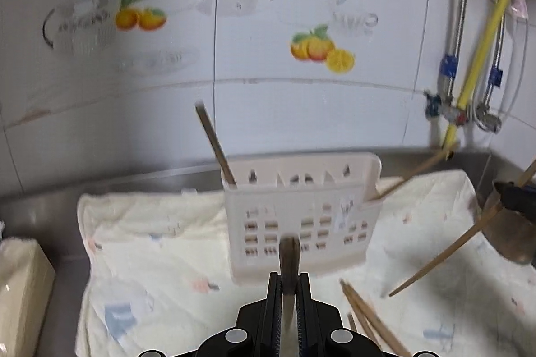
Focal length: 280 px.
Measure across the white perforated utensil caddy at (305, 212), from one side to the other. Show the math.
Physical size: about 14.8 cm
Opposite edges: (300, 155), (311, 272)
Size in the image = sqrt((311 - 300)^2 + (272 - 155)^2) = 118 px
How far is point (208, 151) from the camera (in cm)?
37.0
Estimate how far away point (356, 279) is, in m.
0.36
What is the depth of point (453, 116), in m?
0.39
